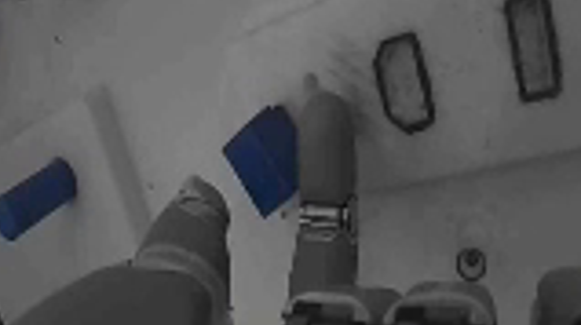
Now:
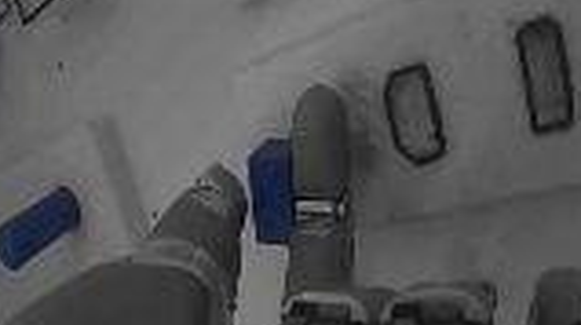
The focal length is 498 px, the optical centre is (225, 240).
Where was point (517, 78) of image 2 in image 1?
[505, 47]
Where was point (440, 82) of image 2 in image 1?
[429, 50]
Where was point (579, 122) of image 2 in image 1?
[566, 90]
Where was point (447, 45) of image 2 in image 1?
[436, 15]
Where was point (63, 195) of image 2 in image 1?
[60, 167]
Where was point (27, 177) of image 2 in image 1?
[24, 149]
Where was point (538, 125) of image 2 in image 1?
[527, 94]
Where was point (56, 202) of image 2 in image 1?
[53, 174]
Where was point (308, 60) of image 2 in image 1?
[301, 30]
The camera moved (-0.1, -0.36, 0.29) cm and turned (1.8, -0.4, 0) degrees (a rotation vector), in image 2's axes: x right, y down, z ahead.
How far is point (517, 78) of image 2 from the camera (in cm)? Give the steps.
Same point in image 1: (505, 47)
Lens distortion: too large to triangulate
Estimated depth ~ 11.2 cm
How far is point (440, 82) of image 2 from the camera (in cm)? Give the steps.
Same point in image 1: (429, 50)
Lens distortion: too large to triangulate
Estimated depth ~ 12.3 cm
